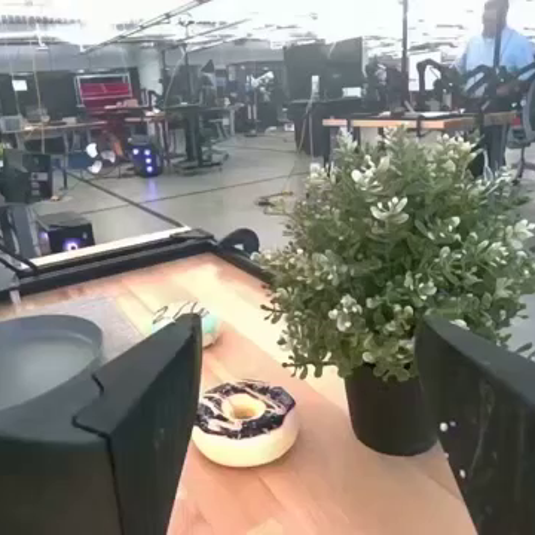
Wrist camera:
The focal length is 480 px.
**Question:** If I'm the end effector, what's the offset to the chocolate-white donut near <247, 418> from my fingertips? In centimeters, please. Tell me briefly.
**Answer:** 1.9cm to the left, 17.7cm down and 19.9cm forward, gripper frame.

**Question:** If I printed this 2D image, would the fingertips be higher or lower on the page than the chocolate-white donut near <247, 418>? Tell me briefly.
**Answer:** In the 2D image, the fingertips appear higher than the chocolate-white donut near <247, 418>.

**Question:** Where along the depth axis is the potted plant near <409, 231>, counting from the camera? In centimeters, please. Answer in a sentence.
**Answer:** The potted plant near <409, 231> sits about 26.8cm away.

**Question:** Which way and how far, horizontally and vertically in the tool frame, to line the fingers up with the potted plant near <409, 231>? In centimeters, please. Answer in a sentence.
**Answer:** Aligning the claw with the potted plant near <409, 231> in the tool frame takes 7.3cm to the right and 2.2cm down.

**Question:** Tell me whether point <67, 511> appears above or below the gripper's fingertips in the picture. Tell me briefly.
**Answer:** Point <67, 511> appears below the gripper's fingertips in the picture.

